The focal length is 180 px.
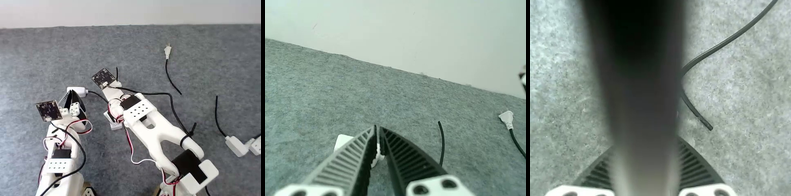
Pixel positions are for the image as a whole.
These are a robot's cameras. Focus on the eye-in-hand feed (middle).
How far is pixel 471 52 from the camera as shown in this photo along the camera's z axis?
411 mm

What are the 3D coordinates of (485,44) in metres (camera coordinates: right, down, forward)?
(0.196, -0.117, 0.399)

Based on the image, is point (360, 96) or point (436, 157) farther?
point (360, 96)

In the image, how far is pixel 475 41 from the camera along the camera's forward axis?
0.40 meters

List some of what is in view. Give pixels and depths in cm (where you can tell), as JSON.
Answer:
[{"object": "white socket block", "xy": [342, 141]}, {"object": "two-prong plug", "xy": [506, 117], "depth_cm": 35.9}]

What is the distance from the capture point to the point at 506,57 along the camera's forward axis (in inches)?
16.34

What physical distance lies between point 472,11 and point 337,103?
1.015 feet

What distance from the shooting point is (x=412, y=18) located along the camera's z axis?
374 millimetres

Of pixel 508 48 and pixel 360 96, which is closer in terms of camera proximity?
pixel 360 96

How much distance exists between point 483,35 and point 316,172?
0.41 metres

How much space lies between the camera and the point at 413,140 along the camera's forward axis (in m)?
0.27

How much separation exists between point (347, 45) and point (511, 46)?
0.36 metres

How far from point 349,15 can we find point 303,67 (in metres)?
0.14

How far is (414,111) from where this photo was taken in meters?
0.33

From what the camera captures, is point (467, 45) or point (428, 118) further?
point (467, 45)

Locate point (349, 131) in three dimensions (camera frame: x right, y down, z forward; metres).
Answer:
(-0.062, 0.046, 0.255)

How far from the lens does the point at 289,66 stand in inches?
13.65

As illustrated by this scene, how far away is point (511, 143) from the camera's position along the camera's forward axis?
320 millimetres
